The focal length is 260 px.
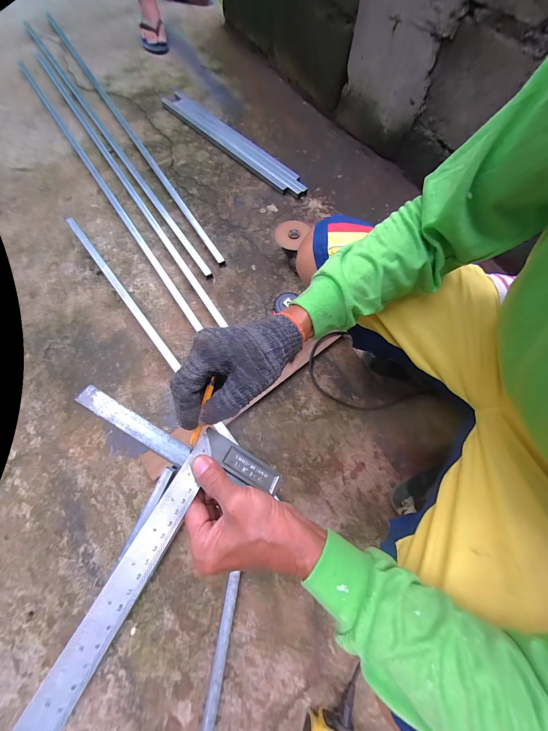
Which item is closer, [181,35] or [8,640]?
[8,640]

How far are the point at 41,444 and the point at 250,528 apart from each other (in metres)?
0.605

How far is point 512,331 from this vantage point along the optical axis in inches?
11.33

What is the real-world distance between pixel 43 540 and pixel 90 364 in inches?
14.42

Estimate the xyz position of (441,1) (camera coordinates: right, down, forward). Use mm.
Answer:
(364, -791, 558)

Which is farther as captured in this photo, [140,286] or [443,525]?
[140,286]

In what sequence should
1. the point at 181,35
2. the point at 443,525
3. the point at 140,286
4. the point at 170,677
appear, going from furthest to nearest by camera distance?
the point at 181,35 → the point at 140,286 → the point at 170,677 → the point at 443,525

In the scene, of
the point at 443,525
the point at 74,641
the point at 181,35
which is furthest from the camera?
the point at 181,35

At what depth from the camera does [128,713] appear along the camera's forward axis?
1.428ft

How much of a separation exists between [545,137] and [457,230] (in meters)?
0.082

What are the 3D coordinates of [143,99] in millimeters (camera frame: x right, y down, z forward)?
(-467, -949, 918)

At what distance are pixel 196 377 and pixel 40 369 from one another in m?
0.625

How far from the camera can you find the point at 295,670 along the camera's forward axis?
1.512 ft

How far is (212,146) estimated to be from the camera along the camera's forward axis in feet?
2.829

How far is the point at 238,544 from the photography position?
0.691 ft

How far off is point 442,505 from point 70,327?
2.752ft

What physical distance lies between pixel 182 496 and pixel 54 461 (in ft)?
1.651

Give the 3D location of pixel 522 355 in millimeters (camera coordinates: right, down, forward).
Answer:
(262, -10, 273)

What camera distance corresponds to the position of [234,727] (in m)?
0.437

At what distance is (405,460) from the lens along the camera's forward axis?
0.584 meters

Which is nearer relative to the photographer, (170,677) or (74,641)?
(74,641)

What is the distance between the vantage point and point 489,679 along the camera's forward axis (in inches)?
6.96

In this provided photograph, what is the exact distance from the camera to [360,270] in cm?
28.6
